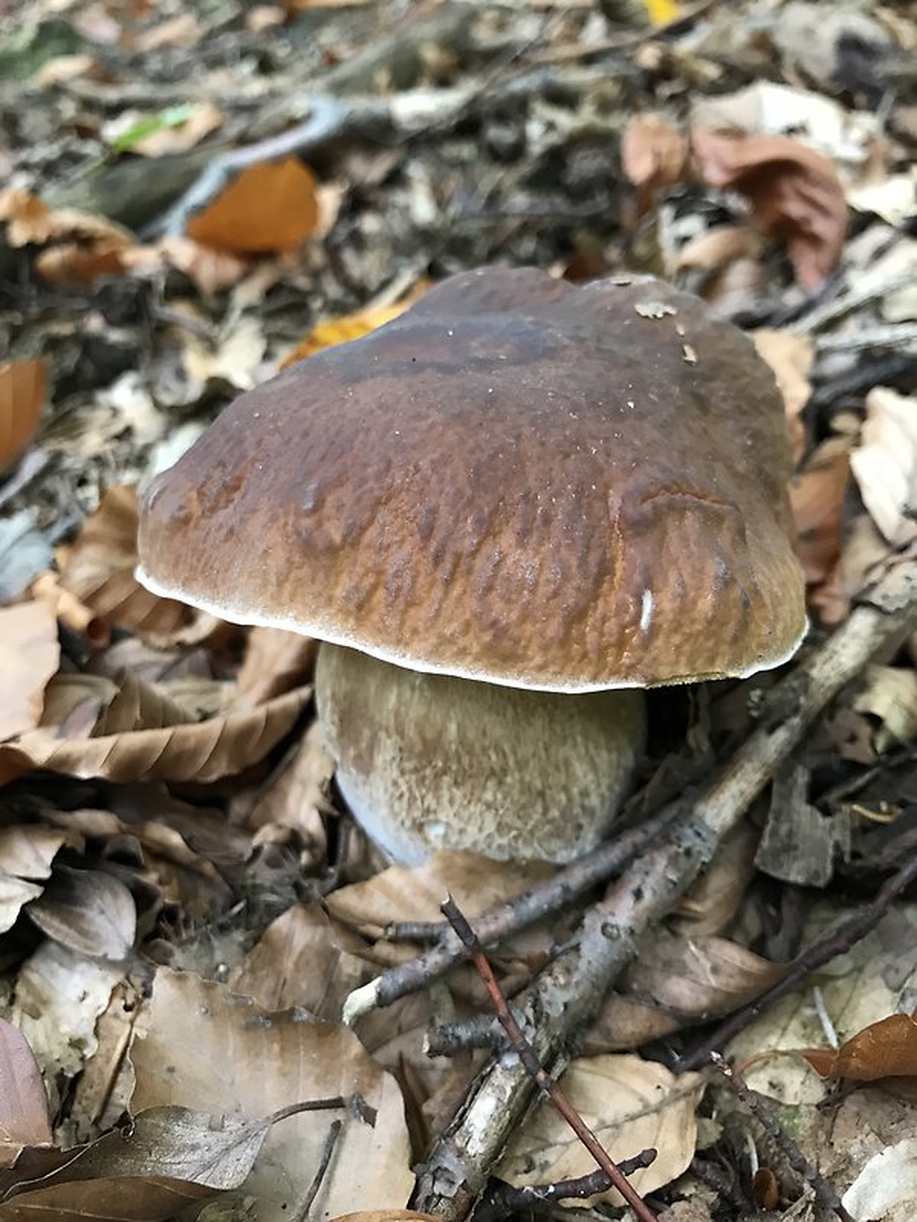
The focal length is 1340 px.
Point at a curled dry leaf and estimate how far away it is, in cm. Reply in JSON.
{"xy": [433, 889], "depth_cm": 26.9}
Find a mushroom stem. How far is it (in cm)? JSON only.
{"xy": [474, 759], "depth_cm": 27.0}
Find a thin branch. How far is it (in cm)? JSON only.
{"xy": [509, 918], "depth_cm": 25.9}
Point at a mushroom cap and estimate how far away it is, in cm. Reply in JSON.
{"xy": [506, 492], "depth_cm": 22.8}
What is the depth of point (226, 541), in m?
0.239
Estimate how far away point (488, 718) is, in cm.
26.8
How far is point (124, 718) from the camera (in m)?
0.295
